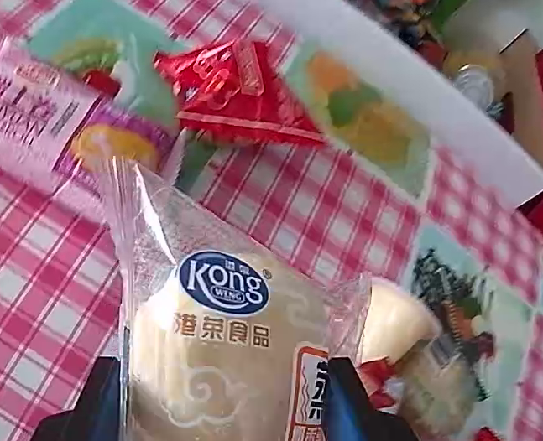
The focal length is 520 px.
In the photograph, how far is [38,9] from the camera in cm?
24.9

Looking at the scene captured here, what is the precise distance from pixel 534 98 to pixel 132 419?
21.30 inches

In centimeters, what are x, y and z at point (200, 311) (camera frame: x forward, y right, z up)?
(10.7, -1.5, -1.9)

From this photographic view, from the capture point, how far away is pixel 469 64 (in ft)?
1.533

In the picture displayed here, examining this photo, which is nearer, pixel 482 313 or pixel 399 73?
pixel 482 313

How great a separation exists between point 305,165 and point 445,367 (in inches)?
5.45

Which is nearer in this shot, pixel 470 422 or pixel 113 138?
pixel 113 138

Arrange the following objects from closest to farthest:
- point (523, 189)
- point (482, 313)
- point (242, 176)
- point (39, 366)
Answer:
point (39, 366) → point (242, 176) → point (482, 313) → point (523, 189)

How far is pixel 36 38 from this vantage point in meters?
0.242

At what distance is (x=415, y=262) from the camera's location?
31.1 cm

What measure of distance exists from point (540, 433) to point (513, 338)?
0.075 metres

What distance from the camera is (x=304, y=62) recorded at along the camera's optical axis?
331 millimetres

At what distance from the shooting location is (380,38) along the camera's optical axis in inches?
14.16

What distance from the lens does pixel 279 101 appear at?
241mm

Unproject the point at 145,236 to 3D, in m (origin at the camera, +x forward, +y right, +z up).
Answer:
(0.123, -0.031, -0.004)

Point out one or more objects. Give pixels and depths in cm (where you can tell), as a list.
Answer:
- clear-wrapped steamed cake packet (221, 360)
- red triangular packet (238, 91): 22.9 cm
- pink swiss-roll packet (45, 121): 19.3 cm

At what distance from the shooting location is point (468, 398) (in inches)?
10.37

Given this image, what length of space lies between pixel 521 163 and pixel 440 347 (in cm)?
20.7
